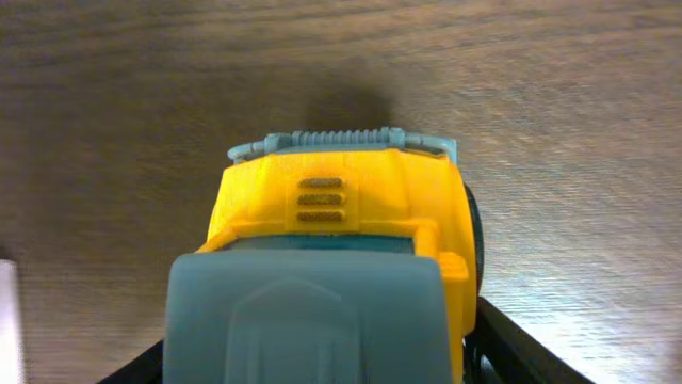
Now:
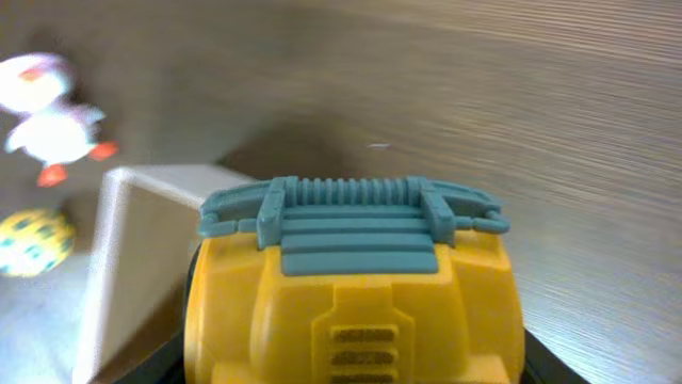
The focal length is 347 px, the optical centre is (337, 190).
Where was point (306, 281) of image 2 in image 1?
moved
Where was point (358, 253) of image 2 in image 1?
moved
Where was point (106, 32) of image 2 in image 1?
out of view
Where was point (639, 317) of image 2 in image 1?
[552, 247]
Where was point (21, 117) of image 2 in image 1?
out of view
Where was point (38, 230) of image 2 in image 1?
out of view
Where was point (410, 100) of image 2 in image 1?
out of view
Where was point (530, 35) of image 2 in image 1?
out of view
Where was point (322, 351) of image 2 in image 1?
moved
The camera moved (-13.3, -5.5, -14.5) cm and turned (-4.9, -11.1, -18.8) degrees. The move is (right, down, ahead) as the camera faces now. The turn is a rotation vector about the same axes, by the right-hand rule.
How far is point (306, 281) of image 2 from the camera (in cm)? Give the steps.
Same point in image 1: it moved, so can't triangulate
Depth by eye: about 5.4 cm
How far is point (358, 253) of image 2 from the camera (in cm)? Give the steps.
Same point in image 1: it moved, so can't triangulate
Depth by eye: about 5.8 cm
